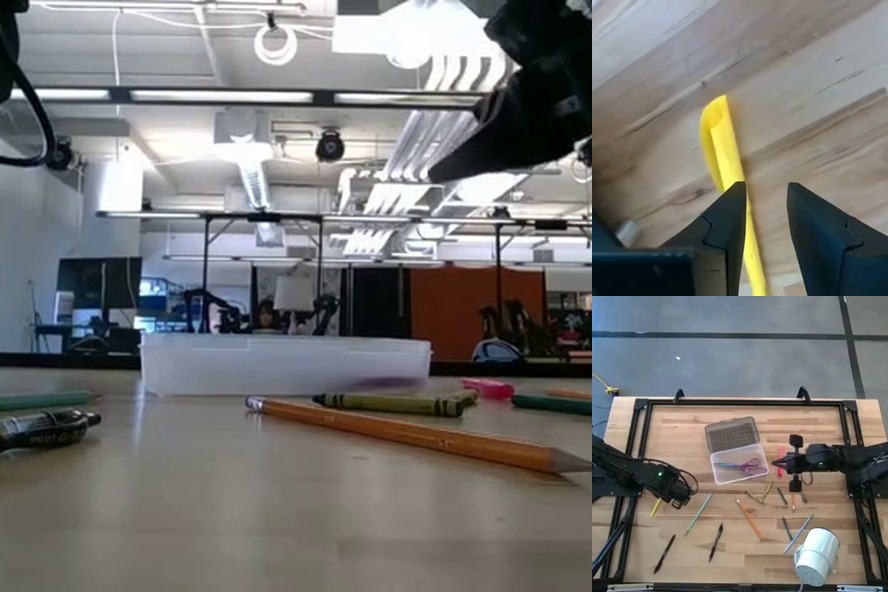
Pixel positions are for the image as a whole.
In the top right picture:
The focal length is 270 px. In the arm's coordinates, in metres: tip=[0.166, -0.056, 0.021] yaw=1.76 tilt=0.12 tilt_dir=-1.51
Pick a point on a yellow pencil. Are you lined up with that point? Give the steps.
Yellow pencil: pixel (725, 165)
Spot straight below the gripper: (772, 168)
Error right in the picture ~ -0.024 m
Error up in the picture ~ 0.004 m
Picture right, in the arm's axes = (cos(yaw), sin(yaw)) = (cos(1.76), sin(1.76)) = (-0.188, 0.982)
Picture up, in the arm's axes = (-sin(yaw), cos(yaw)) = (-0.982, -0.188)
Move = error right * picture right + error up * picture up = -0.024 * (-0.188, 0.982) + 0.004 * (-0.982, -0.188) = (0.001, -0.024) m
Goal = tip + move = (0.166, -0.056) + (0.001, -0.024) = (0.167, -0.080) m
Distance to move = sqrt(0.001**2 + (-0.024)**2) = 0.024 m
Lined up (within 0.02 m)? 0.024 >= 0.02, so no
